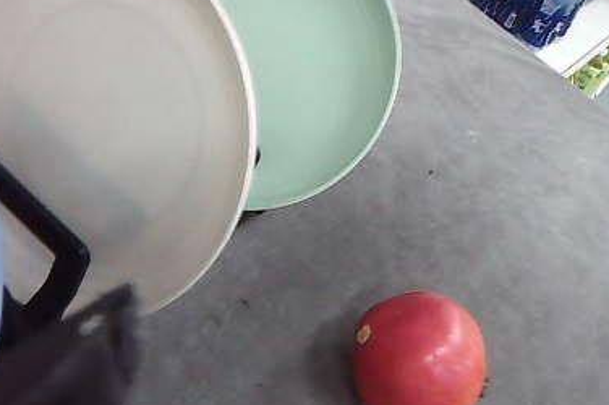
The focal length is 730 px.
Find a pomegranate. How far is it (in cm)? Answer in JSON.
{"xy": [418, 357], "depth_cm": 42.3}
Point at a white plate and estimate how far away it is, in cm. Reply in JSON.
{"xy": [86, 55], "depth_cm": 39.4}
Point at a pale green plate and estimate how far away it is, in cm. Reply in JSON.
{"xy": [306, 4], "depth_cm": 52.0}
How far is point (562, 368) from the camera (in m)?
0.562
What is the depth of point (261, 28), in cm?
52.7
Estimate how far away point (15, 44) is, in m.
0.403
